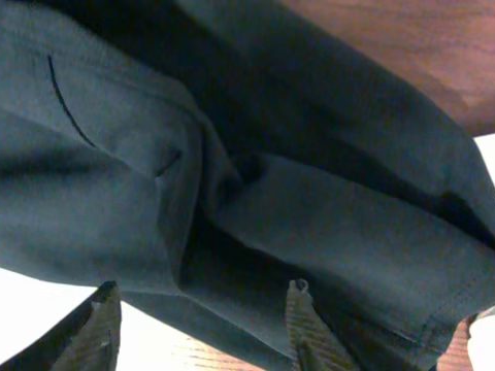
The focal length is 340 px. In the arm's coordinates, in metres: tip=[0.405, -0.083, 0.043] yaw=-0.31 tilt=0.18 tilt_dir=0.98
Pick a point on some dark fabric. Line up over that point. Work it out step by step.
Dark fabric: at (61, 174)
Spot straight below the gripper: (197, 257)
Offset right in the picture ~ -0.050 m
Offset up in the picture ~ 0.029 m
Picture right, in the arm's axes = (cos(yaw), sin(yaw)) = (cos(-0.31), sin(-0.31)) = (0.952, -0.305)
Picture up, in the arm's axes = (-sin(yaw), cos(yaw)) = (0.305, 0.952)
Move = offset right * picture right + offset up * picture up = -0.050 * (0.952, -0.305) + 0.029 * (0.305, 0.952) = (-0.039, 0.043) m
New position = tip + move = (0.405, -0.083) + (-0.039, 0.043) = (0.366, -0.040) m
Distance to move = sqrt((-0.039)**2 + 0.043**2) = 0.058 m
Lined up before the move (within 0.02 m)? 0.058 >= 0.02, so no
